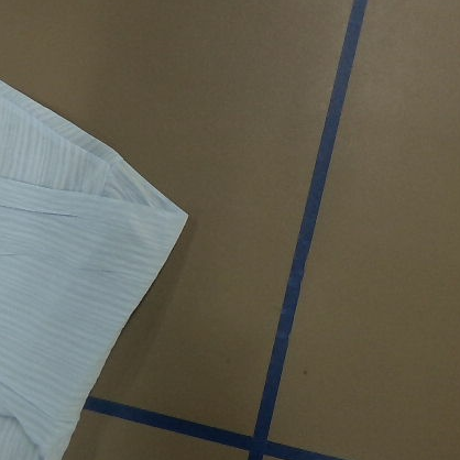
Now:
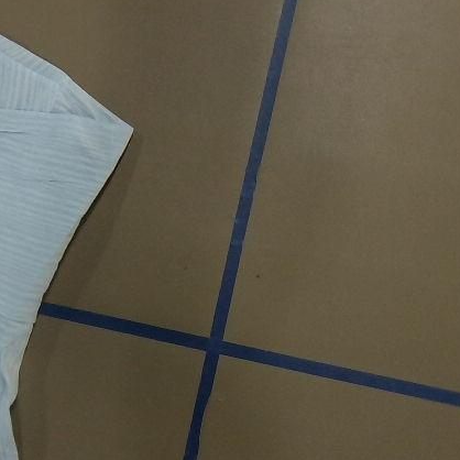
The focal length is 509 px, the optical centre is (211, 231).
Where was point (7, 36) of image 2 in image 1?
[56, 111]
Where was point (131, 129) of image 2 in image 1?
[186, 216]
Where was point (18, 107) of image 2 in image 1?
[66, 187]
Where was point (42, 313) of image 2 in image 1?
[87, 408]
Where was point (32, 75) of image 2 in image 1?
[82, 154]
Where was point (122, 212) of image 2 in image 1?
[174, 303]
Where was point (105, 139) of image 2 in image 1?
[158, 227]
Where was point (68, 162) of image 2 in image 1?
[119, 250]
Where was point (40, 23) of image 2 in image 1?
[91, 98]
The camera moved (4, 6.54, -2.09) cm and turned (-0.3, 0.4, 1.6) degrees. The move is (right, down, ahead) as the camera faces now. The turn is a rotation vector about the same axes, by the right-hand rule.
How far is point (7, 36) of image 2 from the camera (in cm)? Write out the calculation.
In image 1: (56, 111)
Lens distortion: small
With the camera's turn undone = (56, 111) rotated by (0.3, -0.4, -1.6) degrees = (49, 112)
Parallax in y = 112 − 36 = 76 px
Pixels from centre = 112 − 231 = -119 px
Depth = (focal length × move down − pixels from centre × move ahead) / parallax = (509 × 6.54 − (-119) × (-2.09)) / 76 = (3328.86 − 248.71) / 76 = 3080.15 / 76 = 40.5 cm
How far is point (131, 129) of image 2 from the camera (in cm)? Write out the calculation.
In image 1: (186, 216)
Lens distortion: small
With the camera's turn undone = (186, 216) rotated by (0.3, -0.4, -1.6) degrees = (182, 214)
Parallax in y = 214 − 129 = 85 px
Pixels from centre = 214 − 231 = -17 px
Depth = (focal length × move down − pixels from centre × move ahead) / parallax = (509 × 6.54 − (-17) × (-2.09)) / 85 = (3328.86 − 35.53) / 85 = 3293.33 / 85 = 38.7 cm
